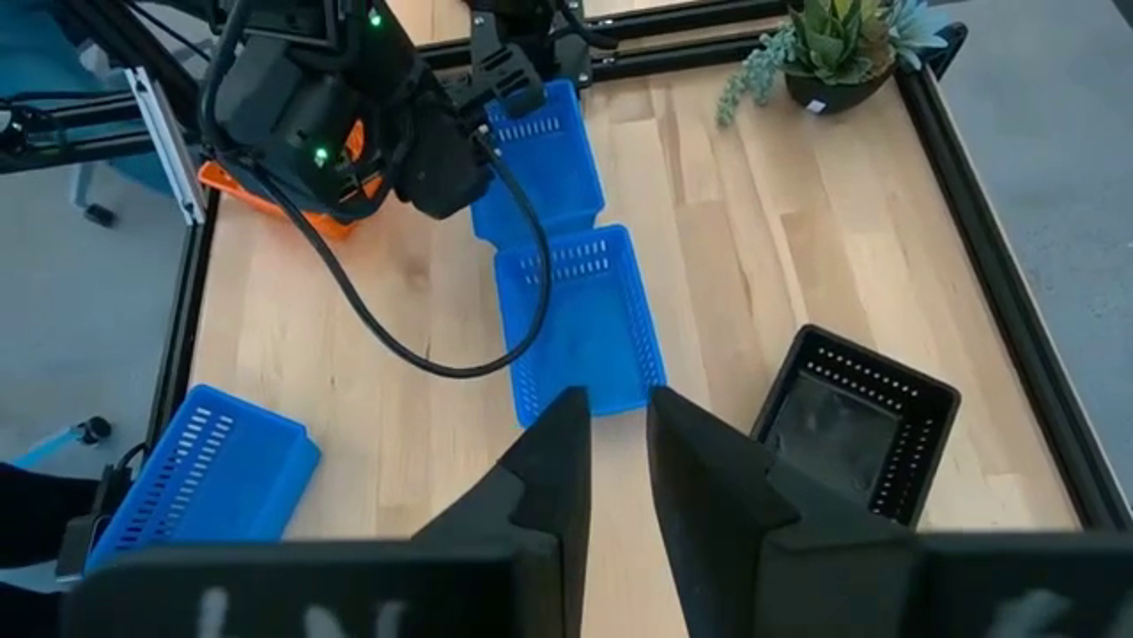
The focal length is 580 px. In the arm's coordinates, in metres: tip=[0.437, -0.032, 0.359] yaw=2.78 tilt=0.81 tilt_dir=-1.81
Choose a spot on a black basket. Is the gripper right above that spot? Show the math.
Black basket: pixel (855, 419)
Going straight down, the gripper lands at: (641, 548)
Error right in the picture ≈ 0.170 m
Error up in the picture ≈ 0.090 m
Picture right, in the arm's axes = (cos(yaw), sin(yaw)) = (cos(2.78), sin(2.78)) = (-0.935, 0.354)
Picture up, in the arm's axes = (-sin(yaw), cos(yaw)) = (-0.354, -0.935)
Move = error right × picture right + error up × picture up = 0.170 × (-0.935, 0.354) + 0.090 × (-0.354, -0.935) = (-0.191, -0.024) m
Goal = tip + move = (0.437, -0.032) + (-0.191, -0.024) = (0.246, -0.056) m
Length of the move = √((-0.191)² + (-0.024)²) = 0.193 m
Lined up (within 0.02 m)? 0.193 ≥ 0.02, so no
